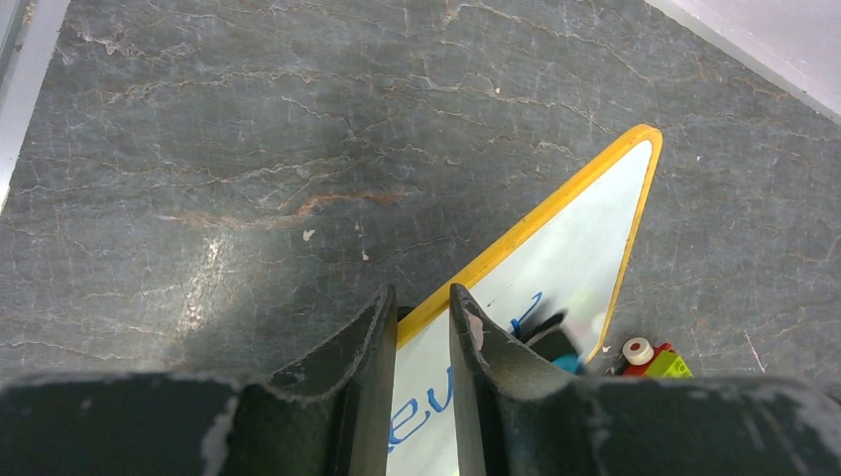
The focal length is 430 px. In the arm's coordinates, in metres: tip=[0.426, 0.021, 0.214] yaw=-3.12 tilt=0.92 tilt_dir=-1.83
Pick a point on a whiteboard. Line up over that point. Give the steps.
Whiteboard: pixel (550, 268)
Going straight down, the gripper lands at: (338, 260)
Gap right in the image ~ 0.074 m
Gap up in the image ~ 0.003 m
Image right, in the arm's axes = (cos(yaw), sin(yaw)) = (cos(-3.12), sin(-3.12)) = (-1.000, -0.022)
Image up, in the arm's axes = (-sin(yaw), cos(yaw)) = (0.022, -1.000)
Move = gap right * image right + gap up * image up = 0.074 * (-1.000, -0.022) + 0.003 * (0.022, -1.000) = (-0.074, -0.005) m
Target = tip + move = (0.426, 0.021) + (-0.074, -0.005) = (0.352, 0.016) m
Length of the move = sqrt((-0.074)**2 + (-0.005)**2) = 0.074 m
Lined up to begin with (within 0.02 m)? 0.074 >= 0.02, so no
